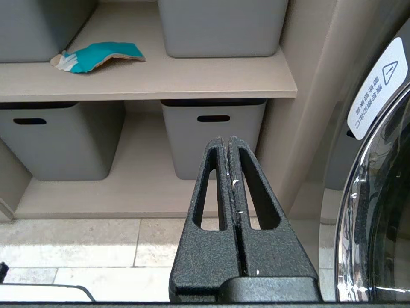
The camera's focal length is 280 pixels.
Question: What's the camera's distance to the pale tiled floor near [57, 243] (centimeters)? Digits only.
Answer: 77.6

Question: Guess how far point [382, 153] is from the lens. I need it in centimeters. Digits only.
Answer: 26.1

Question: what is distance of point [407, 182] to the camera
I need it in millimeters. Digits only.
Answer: 260

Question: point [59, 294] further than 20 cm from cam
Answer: yes

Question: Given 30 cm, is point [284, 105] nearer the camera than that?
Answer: no

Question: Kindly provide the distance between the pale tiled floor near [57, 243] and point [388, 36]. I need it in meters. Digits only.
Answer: 0.869

